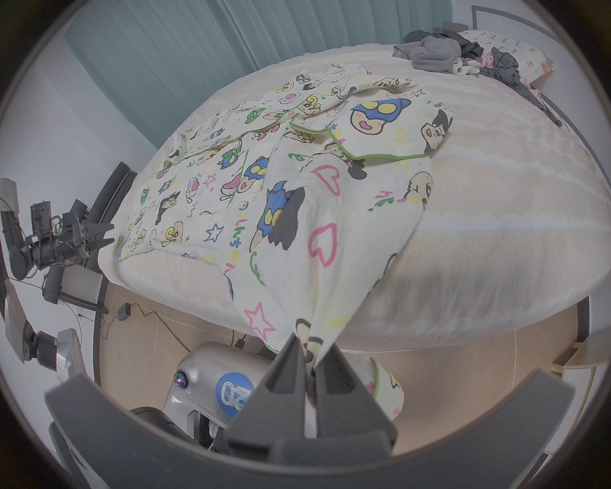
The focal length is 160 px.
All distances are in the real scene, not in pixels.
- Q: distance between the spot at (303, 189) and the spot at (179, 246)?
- 167 mm
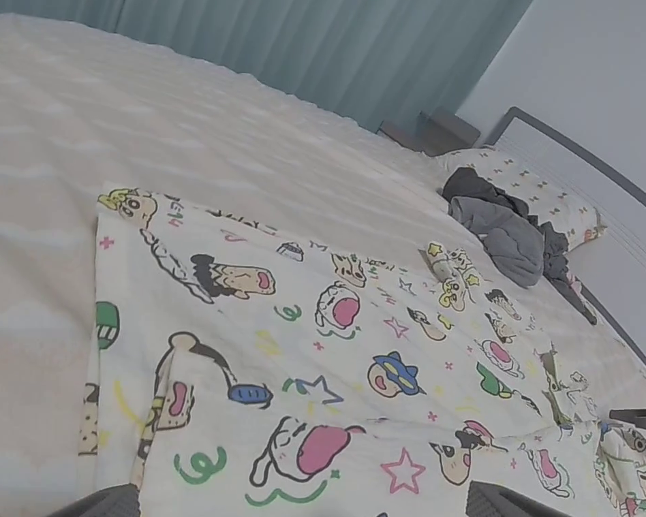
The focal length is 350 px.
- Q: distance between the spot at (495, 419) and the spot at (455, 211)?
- 630 mm
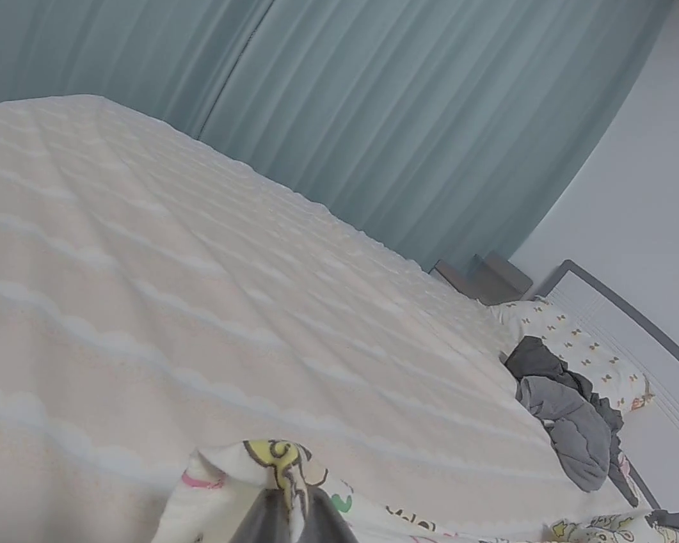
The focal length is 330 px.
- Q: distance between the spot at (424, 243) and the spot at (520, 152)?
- 663 mm
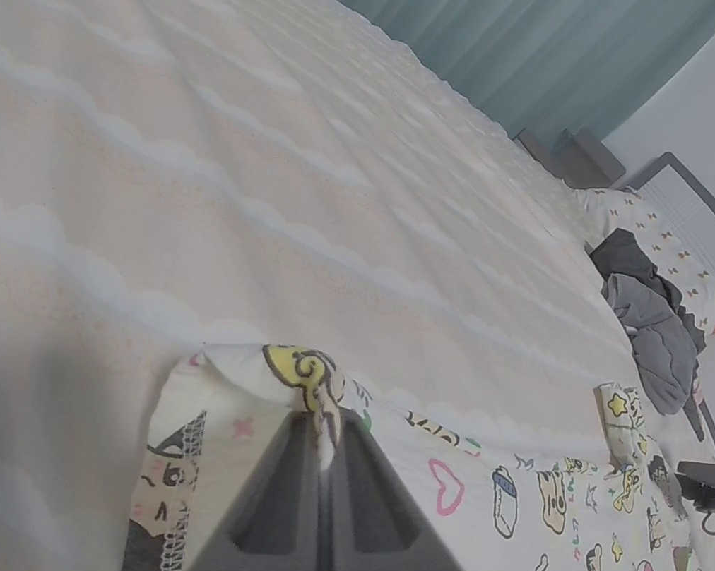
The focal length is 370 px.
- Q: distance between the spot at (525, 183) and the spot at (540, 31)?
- 839 mm
